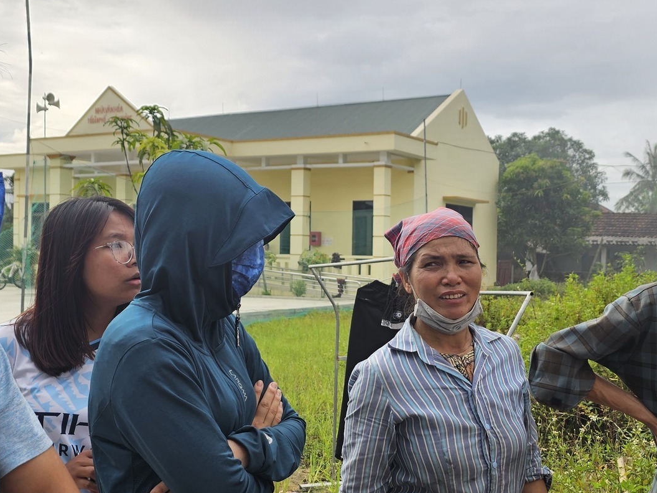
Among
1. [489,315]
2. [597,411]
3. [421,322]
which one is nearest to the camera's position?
[421,322]

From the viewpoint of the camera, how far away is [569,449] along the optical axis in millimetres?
5069

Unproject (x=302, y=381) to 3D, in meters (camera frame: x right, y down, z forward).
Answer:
(-0.27, 1.41, 7.51)

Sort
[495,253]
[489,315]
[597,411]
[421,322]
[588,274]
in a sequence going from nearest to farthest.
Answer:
[421,322]
[597,411]
[489,315]
[588,274]
[495,253]

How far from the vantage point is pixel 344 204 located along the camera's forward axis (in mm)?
20533

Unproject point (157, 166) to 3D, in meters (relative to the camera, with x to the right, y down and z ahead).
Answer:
(-0.41, -0.19, 1.80)

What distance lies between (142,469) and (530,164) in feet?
69.1

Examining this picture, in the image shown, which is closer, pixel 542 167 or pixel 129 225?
pixel 129 225

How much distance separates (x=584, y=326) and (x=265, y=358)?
6.41m

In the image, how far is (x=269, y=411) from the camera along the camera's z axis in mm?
1911

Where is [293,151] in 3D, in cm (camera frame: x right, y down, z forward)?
(-89, -249, 1914)

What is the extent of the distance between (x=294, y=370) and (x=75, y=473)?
5.98 metres

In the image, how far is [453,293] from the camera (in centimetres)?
207

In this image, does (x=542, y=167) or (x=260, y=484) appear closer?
(x=260, y=484)

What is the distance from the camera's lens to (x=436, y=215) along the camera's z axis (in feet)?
7.31

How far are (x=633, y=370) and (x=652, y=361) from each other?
0.08m

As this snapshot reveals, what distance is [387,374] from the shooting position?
1946mm

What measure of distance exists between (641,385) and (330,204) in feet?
61.2

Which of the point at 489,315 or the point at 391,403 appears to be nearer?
the point at 391,403

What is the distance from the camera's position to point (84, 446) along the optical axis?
2.18 m

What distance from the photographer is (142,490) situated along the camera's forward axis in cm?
165

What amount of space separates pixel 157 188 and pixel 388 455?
35.5 inches

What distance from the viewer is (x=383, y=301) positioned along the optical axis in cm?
393
